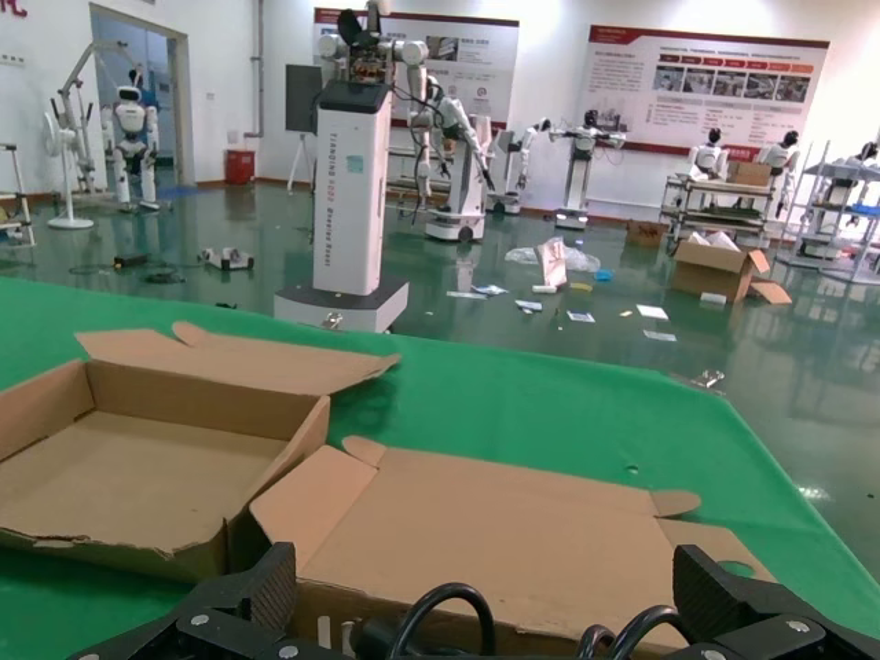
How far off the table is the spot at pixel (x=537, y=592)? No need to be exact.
around 4 centimeters

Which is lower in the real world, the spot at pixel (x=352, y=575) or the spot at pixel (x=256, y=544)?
the spot at pixel (x=256, y=544)

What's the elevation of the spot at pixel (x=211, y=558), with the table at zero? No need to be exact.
around 3 centimeters

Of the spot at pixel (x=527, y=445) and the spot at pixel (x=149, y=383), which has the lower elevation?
the spot at pixel (x=527, y=445)

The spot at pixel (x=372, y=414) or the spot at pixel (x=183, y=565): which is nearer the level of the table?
the spot at pixel (x=372, y=414)

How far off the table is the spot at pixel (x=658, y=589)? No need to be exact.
around 3 centimeters

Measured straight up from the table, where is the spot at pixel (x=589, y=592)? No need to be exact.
around 3 centimeters

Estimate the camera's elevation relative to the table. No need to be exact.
around 28 centimeters

